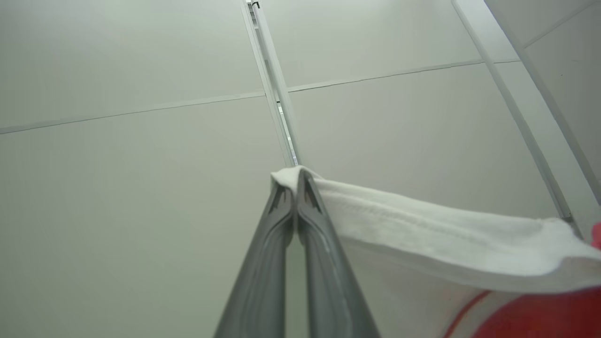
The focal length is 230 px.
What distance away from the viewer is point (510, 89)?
3.289 feet

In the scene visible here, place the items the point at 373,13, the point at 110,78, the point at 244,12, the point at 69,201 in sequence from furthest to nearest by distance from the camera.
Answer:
the point at 373,13 > the point at 244,12 > the point at 110,78 > the point at 69,201

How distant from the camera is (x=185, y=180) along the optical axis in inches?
26.26

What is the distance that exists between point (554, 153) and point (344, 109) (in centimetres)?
95.2

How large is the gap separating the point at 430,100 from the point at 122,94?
109.8cm

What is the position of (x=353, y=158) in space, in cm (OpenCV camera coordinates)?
(18.4, -0.9, 79.4)

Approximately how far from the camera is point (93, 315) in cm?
53.0

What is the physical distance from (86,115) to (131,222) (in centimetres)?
35.6

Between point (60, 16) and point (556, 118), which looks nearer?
point (60, 16)

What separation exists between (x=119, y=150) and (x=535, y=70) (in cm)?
172.7

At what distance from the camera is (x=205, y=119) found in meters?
0.730

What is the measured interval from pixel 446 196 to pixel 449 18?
0.862 metres

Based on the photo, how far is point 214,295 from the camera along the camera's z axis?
1.966 feet

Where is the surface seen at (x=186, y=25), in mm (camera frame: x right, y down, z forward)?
(-408, -487, 809)

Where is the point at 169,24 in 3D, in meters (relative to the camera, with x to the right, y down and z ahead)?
(-0.461, -0.484, 0.796)

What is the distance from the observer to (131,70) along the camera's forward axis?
0.724 meters

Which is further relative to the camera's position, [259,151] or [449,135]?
[449,135]

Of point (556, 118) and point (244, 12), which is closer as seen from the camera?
point (244, 12)

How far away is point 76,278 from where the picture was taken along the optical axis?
1.788ft

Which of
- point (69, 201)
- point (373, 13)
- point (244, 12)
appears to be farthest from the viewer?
point (373, 13)

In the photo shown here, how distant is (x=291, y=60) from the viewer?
0.853 metres

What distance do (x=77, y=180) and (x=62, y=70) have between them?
1.202 ft

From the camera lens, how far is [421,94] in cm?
91.6
